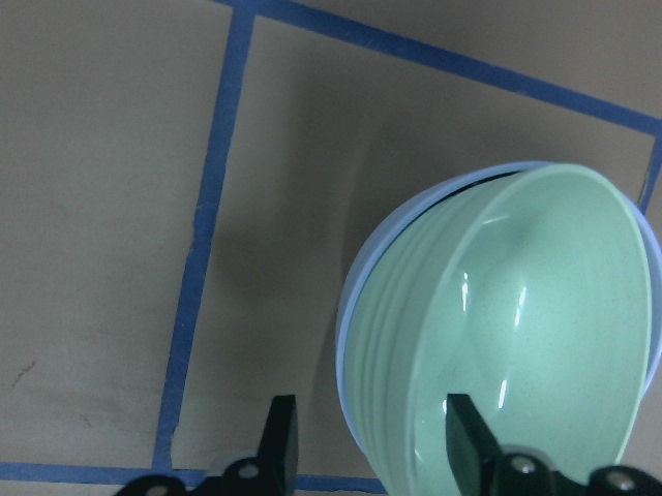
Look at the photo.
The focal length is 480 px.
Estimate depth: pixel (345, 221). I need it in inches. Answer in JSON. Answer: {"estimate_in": 9.6}
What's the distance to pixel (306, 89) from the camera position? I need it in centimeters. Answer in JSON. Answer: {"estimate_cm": 22.7}
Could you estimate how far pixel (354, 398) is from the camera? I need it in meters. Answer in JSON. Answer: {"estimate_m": 0.168}
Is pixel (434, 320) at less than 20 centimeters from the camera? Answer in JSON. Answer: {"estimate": false}
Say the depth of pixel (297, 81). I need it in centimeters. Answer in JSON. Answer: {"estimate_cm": 22.5}
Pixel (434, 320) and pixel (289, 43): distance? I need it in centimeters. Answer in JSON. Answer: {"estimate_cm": 15.3}
